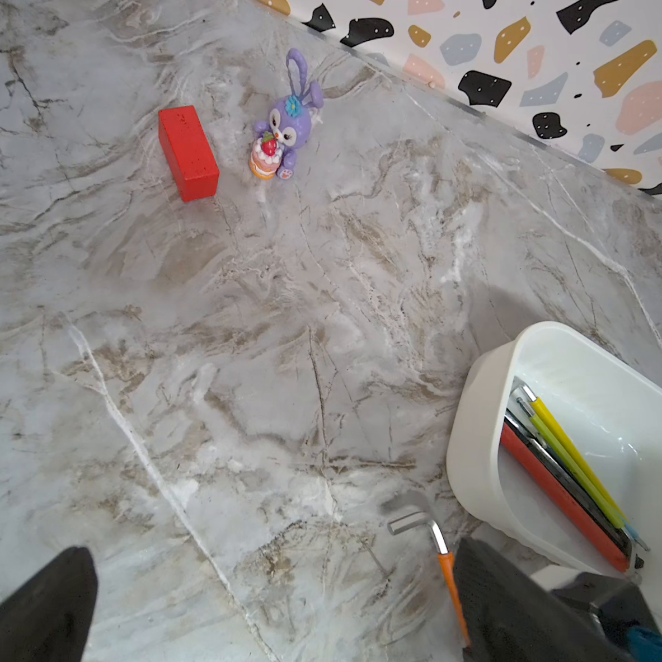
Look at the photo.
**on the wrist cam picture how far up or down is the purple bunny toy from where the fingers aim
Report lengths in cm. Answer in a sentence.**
In the gripper's frame, the purple bunny toy's up/down displacement from the approach line is 10.4 cm up.

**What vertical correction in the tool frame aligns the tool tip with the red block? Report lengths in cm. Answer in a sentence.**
In the end effector frame, the vertical misalignment between the approach axis and the red block is 8.4 cm up.

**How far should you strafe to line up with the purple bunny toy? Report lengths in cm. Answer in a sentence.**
Seen from the wrist camera, the purple bunny toy is offset from the fingertips by 0.8 cm to the right.

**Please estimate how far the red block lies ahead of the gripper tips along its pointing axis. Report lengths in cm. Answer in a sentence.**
The gripper's remaining advance to be level with the red block is 25.5 cm.

